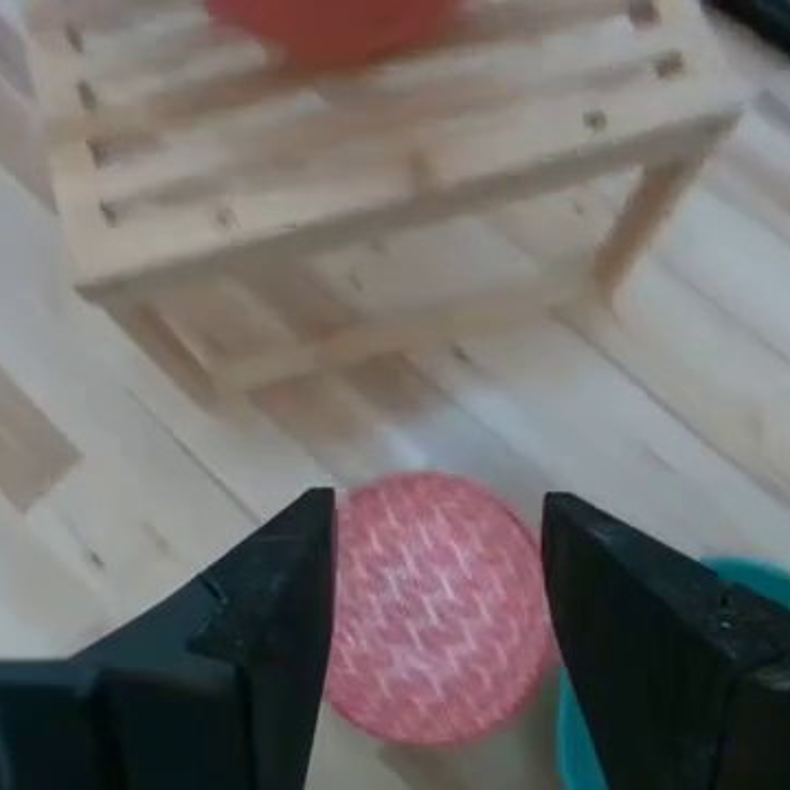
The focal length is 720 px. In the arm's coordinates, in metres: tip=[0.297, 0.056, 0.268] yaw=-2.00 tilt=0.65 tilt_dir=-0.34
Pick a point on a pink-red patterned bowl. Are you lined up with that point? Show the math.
Pink-red patterned bowl: at (435, 604)
Spot straight below the gripper: (436, 582)
Gap right in the picture ≈ -0.001 m
Gap up in the picture ≈ -0.009 m
Picture right, in the arm's axes = (cos(yaw), sin(yaw)) = (cos(-2.00), sin(-2.00)) = (-0.416, -0.909)
Picture up, in the arm's axes = (-sin(yaw), cos(yaw)) = (0.909, -0.416)
Move = gap right × picture right + gap up × picture up = -0.001 × (-0.416, -0.909) + (-0.009) × (0.909, -0.416) = (-0.008, 0.005) m
Target = tip + move = (0.297, 0.056) + (-0.008, 0.005) = (0.289, 0.061) m
Length of the move = √((-0.008)² + 0.005²) = 0.009 m
Lined up (within 0.02 m)? 0.009 < 0.02, so yes
